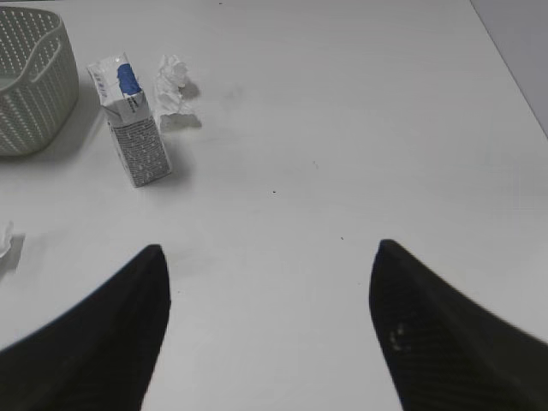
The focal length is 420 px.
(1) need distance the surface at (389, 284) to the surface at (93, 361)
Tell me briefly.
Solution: roughly 6.8 centimeters
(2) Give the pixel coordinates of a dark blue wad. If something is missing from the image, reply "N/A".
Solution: N/A
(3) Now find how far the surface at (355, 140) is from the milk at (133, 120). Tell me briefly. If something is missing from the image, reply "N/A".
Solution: About 21.9 centimeters apart.
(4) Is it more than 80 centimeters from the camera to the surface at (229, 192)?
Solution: Nope.
